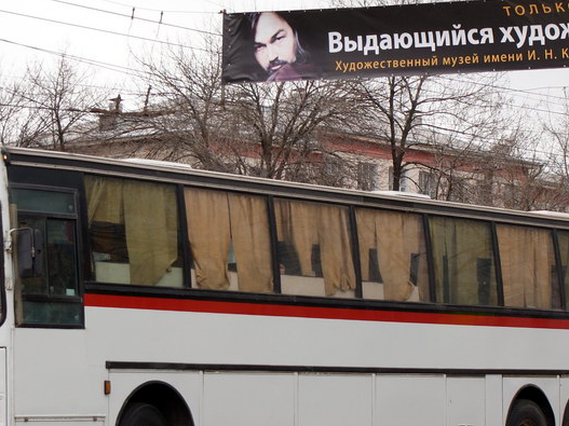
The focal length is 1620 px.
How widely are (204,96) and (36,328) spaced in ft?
89.0

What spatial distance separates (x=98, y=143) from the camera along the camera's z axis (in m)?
47.0

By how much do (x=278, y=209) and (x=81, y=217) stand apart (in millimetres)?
3107

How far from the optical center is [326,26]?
25.5 m

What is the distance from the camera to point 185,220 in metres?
15.9

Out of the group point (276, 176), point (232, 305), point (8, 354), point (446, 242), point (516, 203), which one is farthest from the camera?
point (516, 203)

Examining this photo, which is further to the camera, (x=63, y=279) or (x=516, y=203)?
(x=516, y=203)

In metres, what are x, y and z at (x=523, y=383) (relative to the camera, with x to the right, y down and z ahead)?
(3.01, 2.16, 20.53)

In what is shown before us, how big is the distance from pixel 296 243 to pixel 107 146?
95.6 feet

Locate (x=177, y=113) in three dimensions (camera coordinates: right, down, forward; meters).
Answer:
(-2.73, -2.54, 41.25)

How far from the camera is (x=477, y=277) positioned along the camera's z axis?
2006cm

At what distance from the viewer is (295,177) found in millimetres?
40615

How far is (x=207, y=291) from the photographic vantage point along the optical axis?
15977mm

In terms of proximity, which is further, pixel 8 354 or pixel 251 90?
pixel 251 90

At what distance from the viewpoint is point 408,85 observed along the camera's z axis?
43.4m

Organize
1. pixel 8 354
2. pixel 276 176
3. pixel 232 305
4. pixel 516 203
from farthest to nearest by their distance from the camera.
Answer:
pixel 516 203, pixel 276 176, pixel 232 305, pixel 8 354

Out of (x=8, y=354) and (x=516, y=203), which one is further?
(x=516, y=203)

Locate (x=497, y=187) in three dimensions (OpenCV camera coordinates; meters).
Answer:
(6.31, -0.77, 48.24)

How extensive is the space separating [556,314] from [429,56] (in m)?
5.53

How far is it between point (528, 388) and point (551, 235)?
2128 millimetres

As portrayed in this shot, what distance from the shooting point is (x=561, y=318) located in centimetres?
2125

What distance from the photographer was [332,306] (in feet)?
57.9

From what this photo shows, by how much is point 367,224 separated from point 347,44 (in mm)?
7409
